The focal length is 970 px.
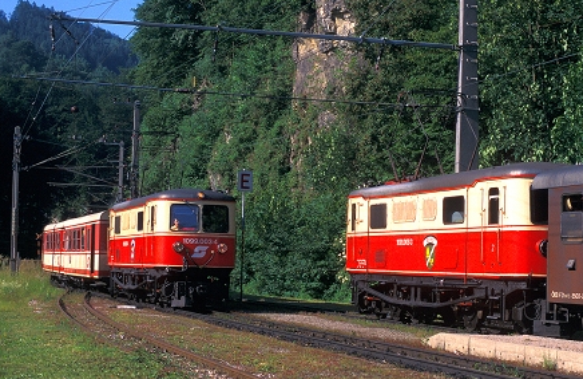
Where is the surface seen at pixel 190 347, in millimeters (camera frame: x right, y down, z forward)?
(-1749, 2737, 16844)

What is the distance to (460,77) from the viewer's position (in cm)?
2287

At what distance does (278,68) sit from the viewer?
57.9m

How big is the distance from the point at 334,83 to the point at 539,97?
21730 mm

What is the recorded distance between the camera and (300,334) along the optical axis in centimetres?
1970

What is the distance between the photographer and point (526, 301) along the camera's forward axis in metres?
19.3

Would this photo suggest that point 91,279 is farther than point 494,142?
Yes

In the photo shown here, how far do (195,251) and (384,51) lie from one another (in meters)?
17.4

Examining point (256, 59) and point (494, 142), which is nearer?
point (494, 142)

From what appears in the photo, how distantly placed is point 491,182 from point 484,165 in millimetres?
9520

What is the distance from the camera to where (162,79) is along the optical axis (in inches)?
3075

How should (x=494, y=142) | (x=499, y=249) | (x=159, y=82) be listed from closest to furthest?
1. (x=499, y=249)
2. (x=494, y=142)
3. (x=159, y=82)

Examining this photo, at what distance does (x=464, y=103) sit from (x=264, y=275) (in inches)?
794

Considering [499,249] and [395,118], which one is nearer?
[499,249]

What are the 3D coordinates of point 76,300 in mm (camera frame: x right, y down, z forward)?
(-7183, 3719, 32673)

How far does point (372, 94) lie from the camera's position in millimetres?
40632

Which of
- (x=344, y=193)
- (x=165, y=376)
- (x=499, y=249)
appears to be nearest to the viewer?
(x=165, y=376)

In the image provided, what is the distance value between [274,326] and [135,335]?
14.4ft

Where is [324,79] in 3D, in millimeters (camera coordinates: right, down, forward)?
(1716, -5731, 50649)

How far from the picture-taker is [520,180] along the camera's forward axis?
19060 millimetres

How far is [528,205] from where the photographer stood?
62.3 feet

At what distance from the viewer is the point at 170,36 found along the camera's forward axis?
75.9 meters

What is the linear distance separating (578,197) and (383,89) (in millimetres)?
23285
